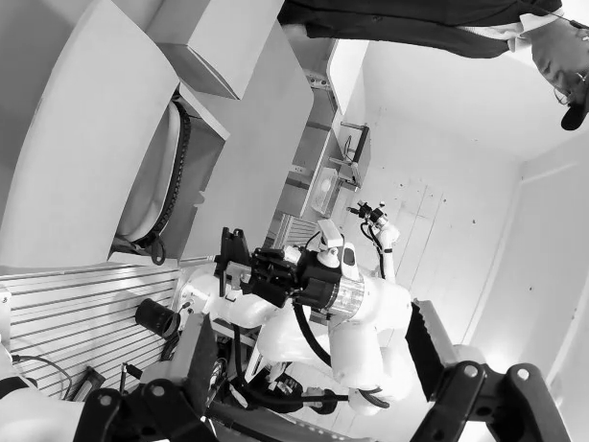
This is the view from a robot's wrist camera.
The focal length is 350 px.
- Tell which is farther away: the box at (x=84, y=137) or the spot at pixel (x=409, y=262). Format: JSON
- {"value": "spot at pixel (x=409, y=262)"}
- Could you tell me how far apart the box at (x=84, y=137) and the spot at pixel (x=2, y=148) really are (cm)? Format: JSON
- {"value_cm": 12}
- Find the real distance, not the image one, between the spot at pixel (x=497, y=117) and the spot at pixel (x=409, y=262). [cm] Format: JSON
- {"value_cm": 178}
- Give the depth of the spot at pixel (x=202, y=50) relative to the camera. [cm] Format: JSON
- {"value_cm": 41}
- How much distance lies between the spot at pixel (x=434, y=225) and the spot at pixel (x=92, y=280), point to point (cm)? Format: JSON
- {"value_cm": 354}
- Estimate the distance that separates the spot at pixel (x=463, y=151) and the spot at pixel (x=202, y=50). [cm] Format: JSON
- {"value_cm": 381}
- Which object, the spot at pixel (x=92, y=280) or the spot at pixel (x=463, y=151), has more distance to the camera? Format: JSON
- {"value": "spot at pixel (x=463, y=151)"}
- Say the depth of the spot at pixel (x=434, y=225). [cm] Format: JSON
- {"value_cm": 360}
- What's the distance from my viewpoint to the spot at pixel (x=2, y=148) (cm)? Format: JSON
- {"value_cm": 27}
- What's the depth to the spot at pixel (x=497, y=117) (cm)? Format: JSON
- {"value_cm": 289}
